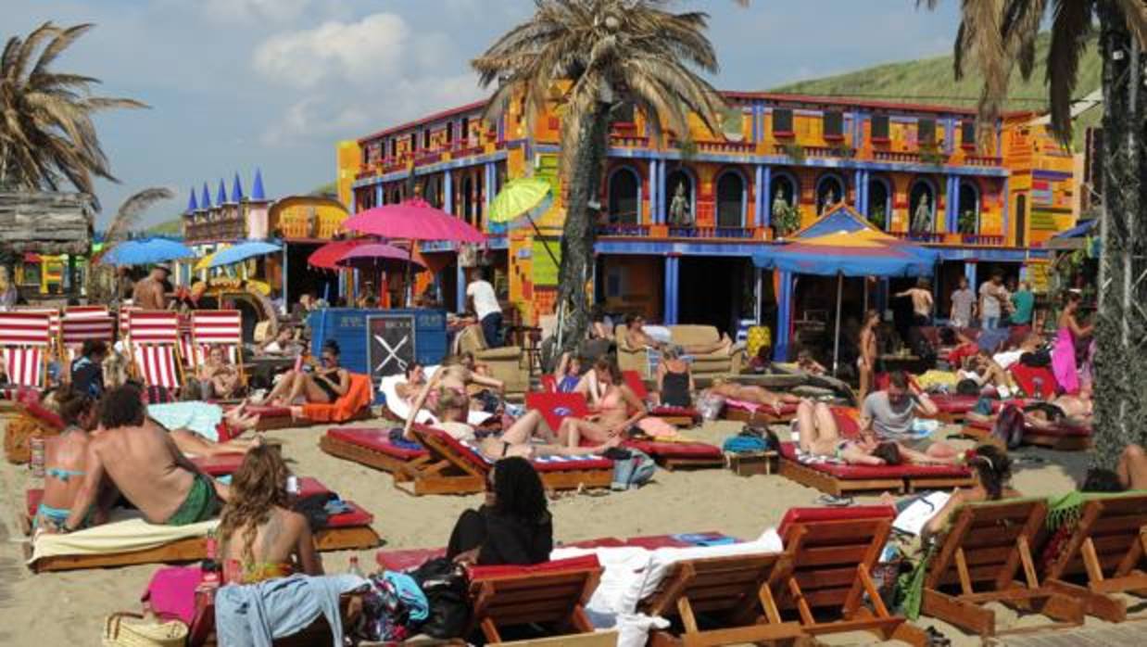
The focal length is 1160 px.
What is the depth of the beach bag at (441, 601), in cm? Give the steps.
Endpoints: (441, 556), (441, 638)
Physical size ≈ 36.4 cm
Size in the image = 638 − 556 = 82 px
Distance from the camera = focal length × physical size / size in the image = 1160 × 36.4 / 82 = 514.9 cm
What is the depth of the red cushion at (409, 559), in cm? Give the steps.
Endpoints: (375, 559), (442, 557)
Physical size ≈ 35.0 cm
Size in the image = √((442 − 375)² + (559 − 557)²) = 67 px
Distance from the camera = focal length × physical size / size in the image = 1160 × 35.0 / 67 = 606.0 cm
